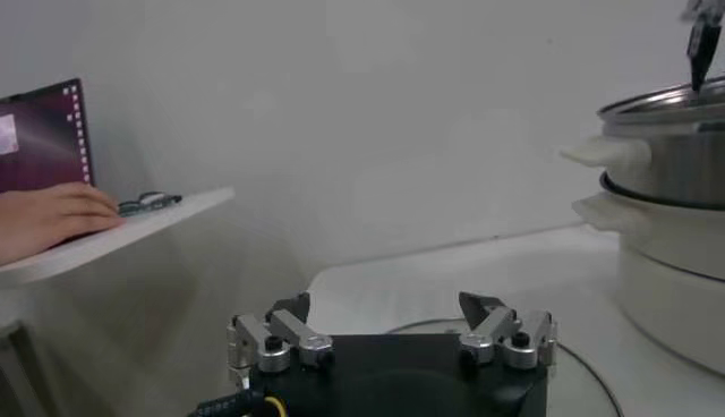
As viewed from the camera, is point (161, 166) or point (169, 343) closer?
point (161, 166)

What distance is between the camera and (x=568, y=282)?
48.7 centimetres

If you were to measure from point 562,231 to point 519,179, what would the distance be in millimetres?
116

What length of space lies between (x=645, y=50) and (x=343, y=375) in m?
0.712

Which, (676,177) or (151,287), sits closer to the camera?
(676,177)

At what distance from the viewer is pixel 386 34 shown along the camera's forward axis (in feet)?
2.101

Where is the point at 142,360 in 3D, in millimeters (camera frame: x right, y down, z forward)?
(-540, 357, 907)

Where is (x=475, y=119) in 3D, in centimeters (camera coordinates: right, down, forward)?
(19.8, -16.7, 65.5)

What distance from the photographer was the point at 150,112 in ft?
2.432

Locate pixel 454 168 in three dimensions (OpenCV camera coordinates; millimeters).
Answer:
(168, -85, 683)

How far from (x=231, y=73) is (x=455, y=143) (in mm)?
436

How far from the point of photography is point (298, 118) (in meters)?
0.701

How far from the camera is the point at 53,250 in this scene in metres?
0.359

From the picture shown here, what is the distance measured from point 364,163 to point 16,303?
94.9cm

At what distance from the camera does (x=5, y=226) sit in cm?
35.8

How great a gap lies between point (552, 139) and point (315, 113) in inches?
16.65

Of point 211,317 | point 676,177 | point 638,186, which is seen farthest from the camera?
point 211,317

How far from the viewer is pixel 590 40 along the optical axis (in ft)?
1.955

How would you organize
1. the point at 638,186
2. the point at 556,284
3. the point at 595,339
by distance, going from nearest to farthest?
the point at 638,186
the point at 595,339
the point at 556,284

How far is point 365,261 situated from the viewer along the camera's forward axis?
2.478 ft

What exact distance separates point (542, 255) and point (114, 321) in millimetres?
947

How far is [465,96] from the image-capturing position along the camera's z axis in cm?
64.8

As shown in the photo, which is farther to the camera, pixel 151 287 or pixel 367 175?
pixel 151 287
